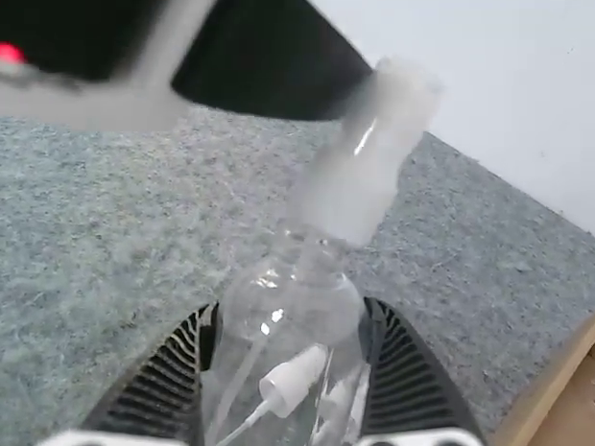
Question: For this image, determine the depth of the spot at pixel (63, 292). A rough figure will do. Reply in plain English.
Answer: I'd say 231 millimeters.

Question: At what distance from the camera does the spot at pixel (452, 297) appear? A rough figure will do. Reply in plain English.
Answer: It's roughly 275 millimeters from the lens.

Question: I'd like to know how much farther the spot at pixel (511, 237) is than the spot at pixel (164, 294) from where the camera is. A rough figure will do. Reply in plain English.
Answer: Around 91 millimeters deeper.

